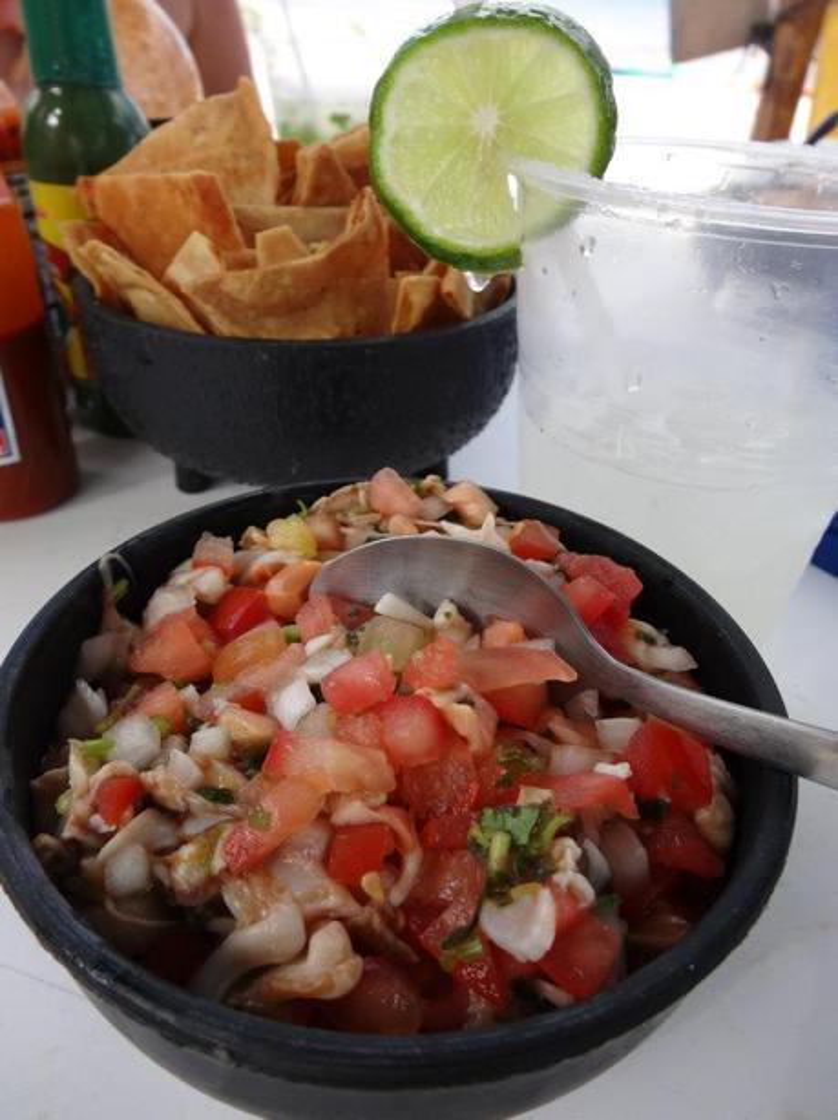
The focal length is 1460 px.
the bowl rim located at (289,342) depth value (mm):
410
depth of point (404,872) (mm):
294
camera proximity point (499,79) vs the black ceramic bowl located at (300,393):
point (499,79)
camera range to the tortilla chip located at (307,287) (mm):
417
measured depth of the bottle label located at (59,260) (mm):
482
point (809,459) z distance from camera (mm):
367
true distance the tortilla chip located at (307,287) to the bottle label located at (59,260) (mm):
111
